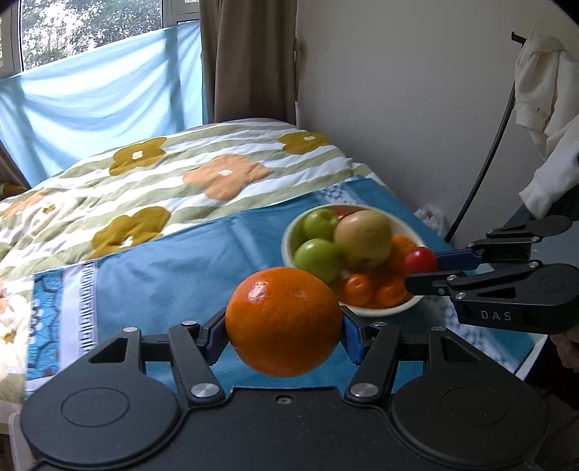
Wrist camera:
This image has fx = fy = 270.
breadth of the yellowish apple: 7 cm.
distance from camera to the tomato: 20 cm.
Euclidean distance the blue cloth at x=181, y=261 to the tomato at x=419, y=261: 30 cm.
